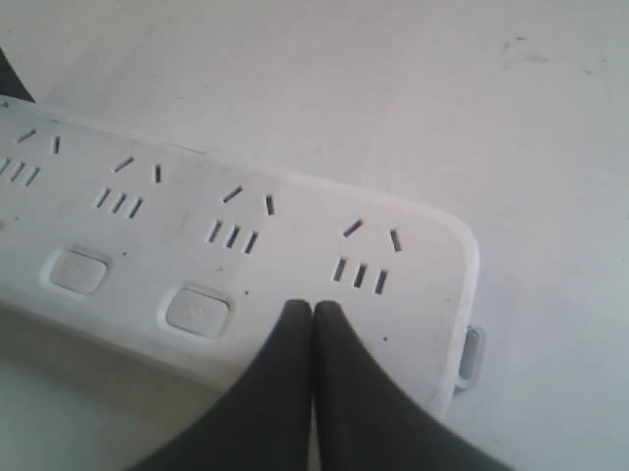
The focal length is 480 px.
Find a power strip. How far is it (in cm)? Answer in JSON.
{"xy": [164, 252], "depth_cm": 13.5}
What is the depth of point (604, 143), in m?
0.187
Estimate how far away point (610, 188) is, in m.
0.177
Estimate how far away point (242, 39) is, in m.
0.236
